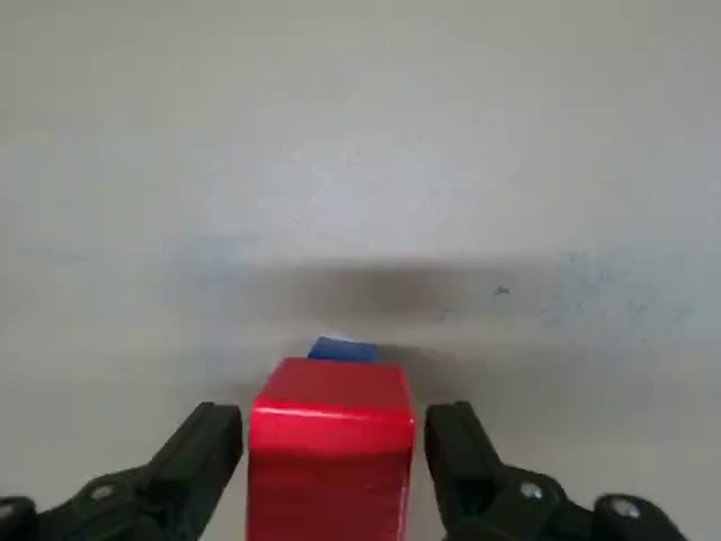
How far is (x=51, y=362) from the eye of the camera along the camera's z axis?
0.237m

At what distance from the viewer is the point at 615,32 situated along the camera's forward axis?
0.707ft

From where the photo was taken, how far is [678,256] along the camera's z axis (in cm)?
22.3

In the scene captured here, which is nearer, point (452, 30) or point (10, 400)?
point (452, 30)

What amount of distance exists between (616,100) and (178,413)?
28.2cm

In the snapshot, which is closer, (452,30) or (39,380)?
(452,30)

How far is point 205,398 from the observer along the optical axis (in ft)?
0.774

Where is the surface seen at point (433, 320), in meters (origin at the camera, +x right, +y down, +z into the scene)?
(0.036, 0.024, 0.229)

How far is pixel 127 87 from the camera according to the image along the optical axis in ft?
0.737

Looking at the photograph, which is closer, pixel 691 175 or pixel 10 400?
pixel 691 175

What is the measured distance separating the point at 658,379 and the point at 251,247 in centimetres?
22.5

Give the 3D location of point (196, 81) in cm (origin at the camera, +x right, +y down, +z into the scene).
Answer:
(-8.6, -10.0, 22.3)

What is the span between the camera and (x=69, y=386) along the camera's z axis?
238 millimetres

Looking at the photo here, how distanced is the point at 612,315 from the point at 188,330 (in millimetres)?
224

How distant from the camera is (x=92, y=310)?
9.22 inches

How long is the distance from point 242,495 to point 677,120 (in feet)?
0.990

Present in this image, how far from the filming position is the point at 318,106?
222 millimetres
